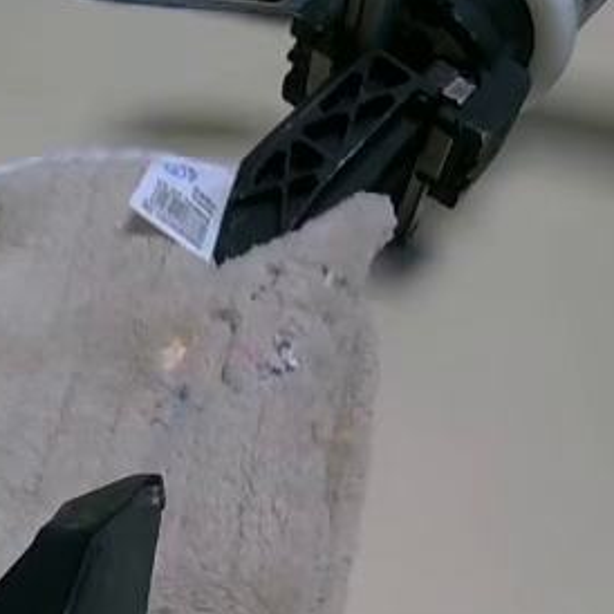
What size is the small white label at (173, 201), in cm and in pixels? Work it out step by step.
Physical span ≈ 2.3 cm
Edge pixels: (135, 191), (220, 214)
Span in pixels = sqrt((220 - 135)^2 + (214 - 191)^2) = 88 px
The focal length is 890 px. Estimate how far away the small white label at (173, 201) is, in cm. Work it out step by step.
Depth = focal length * physical span / span in pixels = 890 * 2.3 / 88 = 23.3 cm
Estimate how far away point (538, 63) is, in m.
0.292
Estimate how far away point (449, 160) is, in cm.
26.6
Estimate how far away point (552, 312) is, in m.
0.293
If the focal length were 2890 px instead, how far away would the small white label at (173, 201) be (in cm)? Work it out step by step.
Depth = focal length * physical span / span in pixels = 2890 * 2.3 / 88 = 75.5 cm
